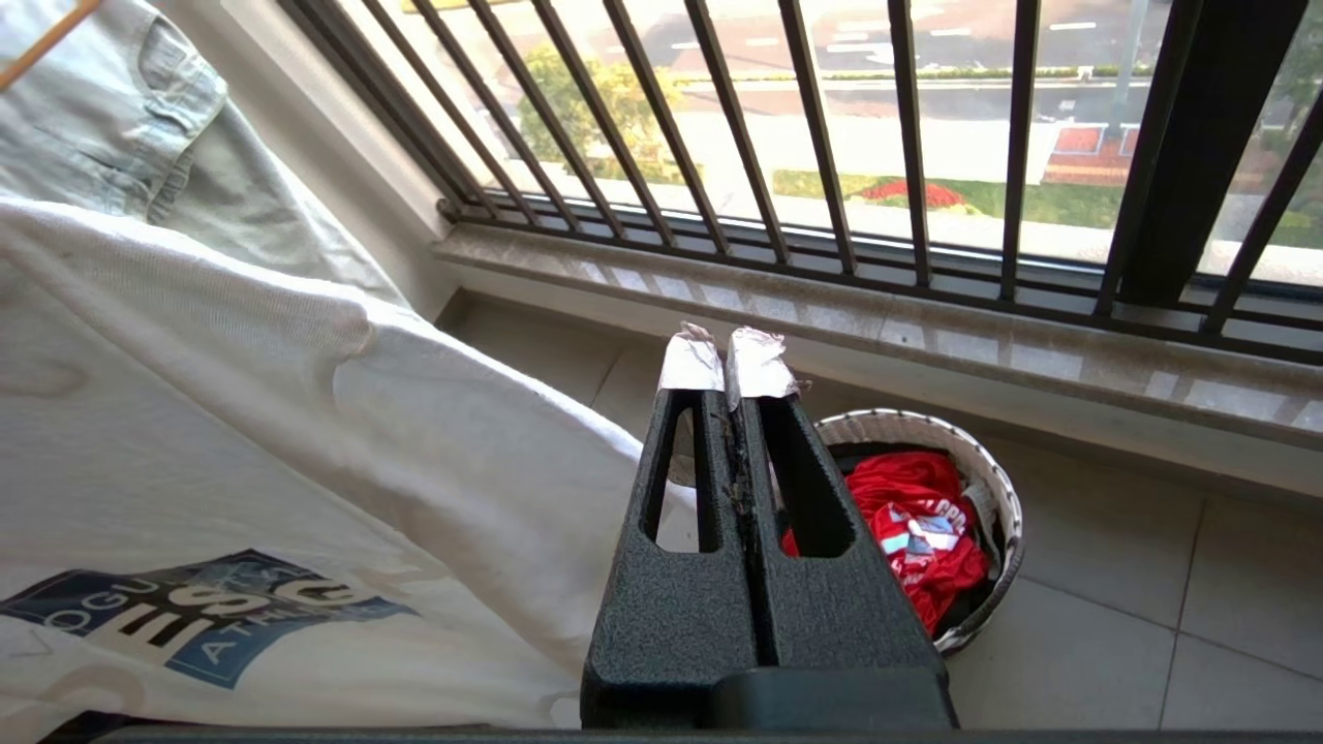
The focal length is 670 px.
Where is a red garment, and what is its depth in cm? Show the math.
Pixel: (921, 518)
Opposite edges: (888, 455), (964, 590)
Span in pixels = √((964 - 888)² + (590 - 455)²) = 155 px
Real span ≈ 21.4 cm
Depth = focal length · real span / span in pixels = 670 · 21.4 / 155 = 92.5 cm
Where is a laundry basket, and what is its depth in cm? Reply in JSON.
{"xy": [884, 427], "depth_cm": 101.2}
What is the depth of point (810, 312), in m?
1.20
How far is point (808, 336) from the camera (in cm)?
120.2
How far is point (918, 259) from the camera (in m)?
1.05
